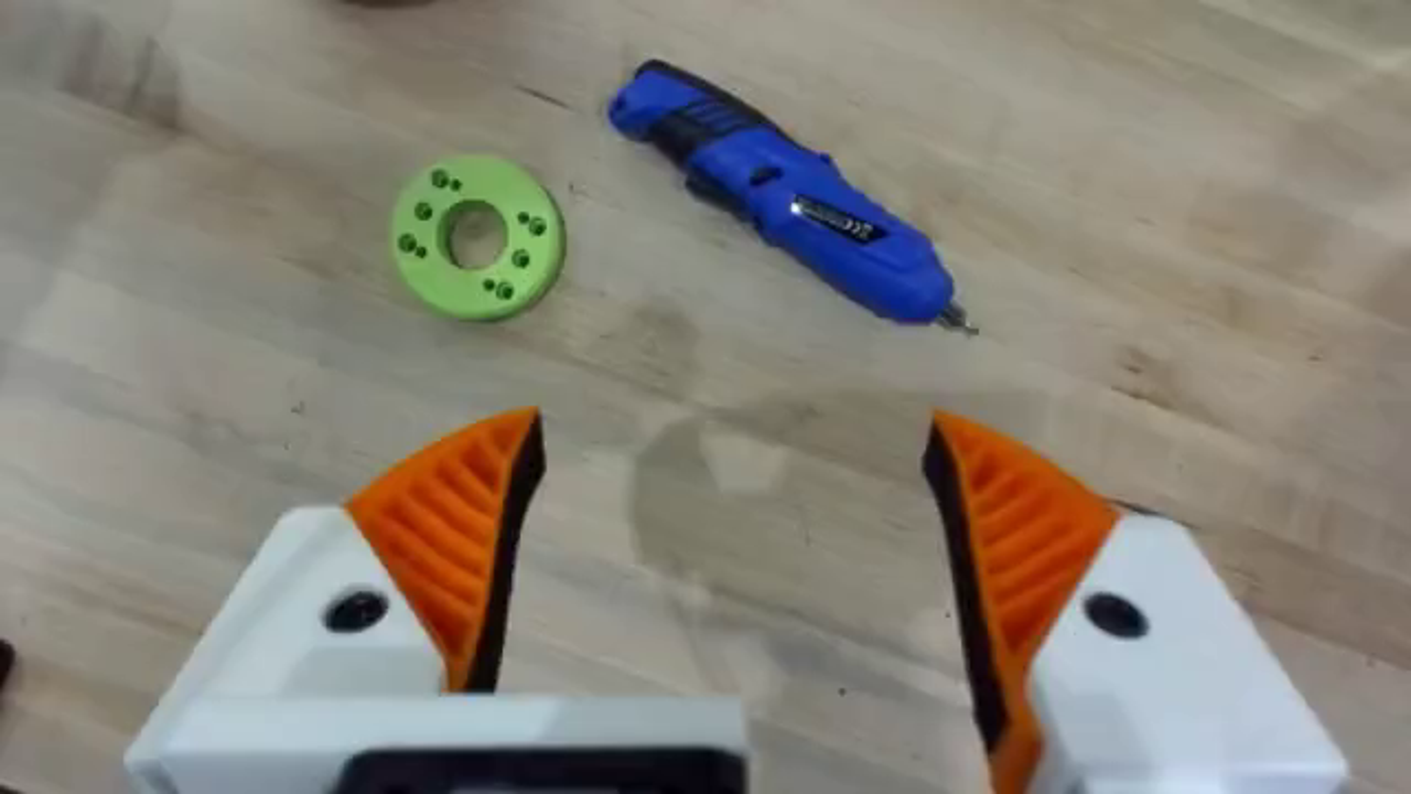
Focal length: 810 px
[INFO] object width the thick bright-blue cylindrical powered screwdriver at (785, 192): 2.1 inches
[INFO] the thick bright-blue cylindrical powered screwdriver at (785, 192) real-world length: 8.6 inches
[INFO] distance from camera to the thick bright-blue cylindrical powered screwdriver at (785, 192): 16.0 inches
